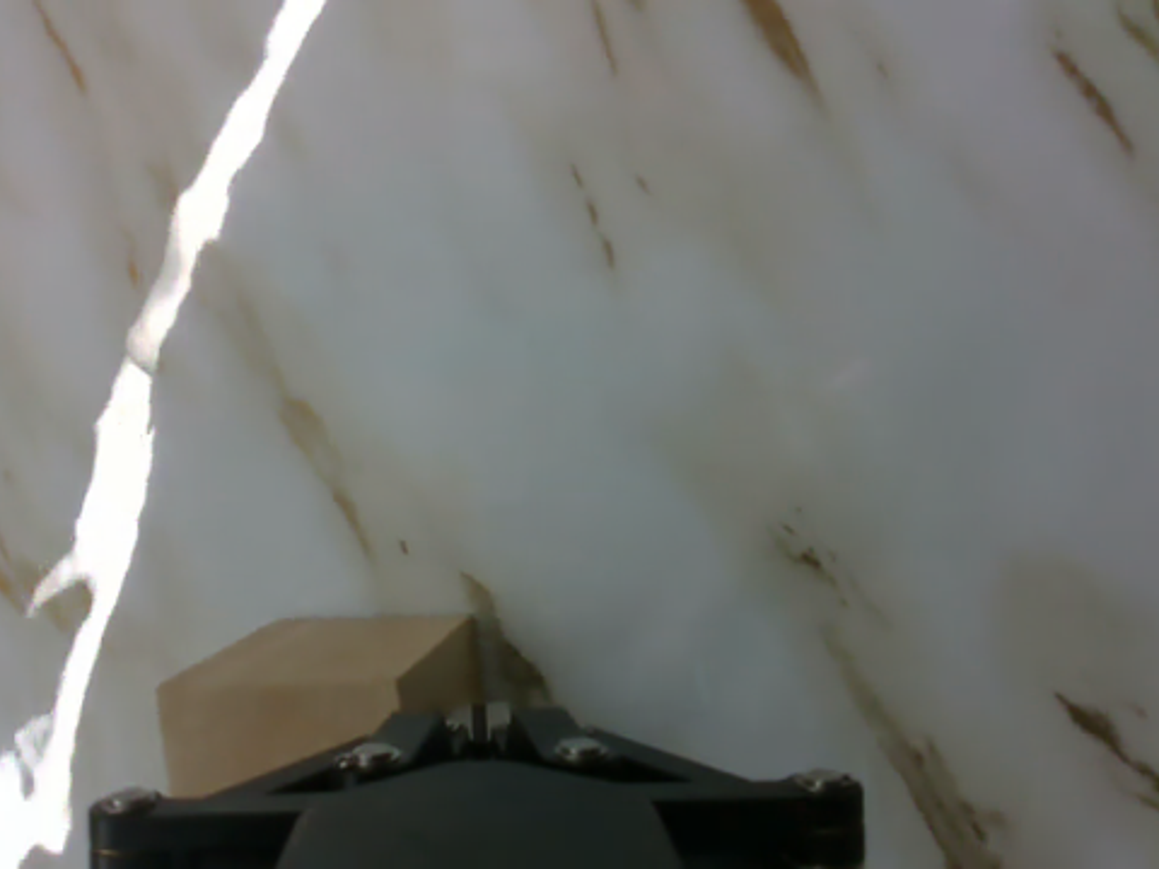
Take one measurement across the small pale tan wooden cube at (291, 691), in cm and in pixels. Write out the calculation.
Actual size ≈ 8.0 cm
Opposite edges: (163, 735), (471, 630)
Size in pixels = √((471 − 163)² + (735 − 630)²) = 325 px
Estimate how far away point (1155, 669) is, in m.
0.253
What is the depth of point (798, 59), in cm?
26.4
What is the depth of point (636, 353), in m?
0.279
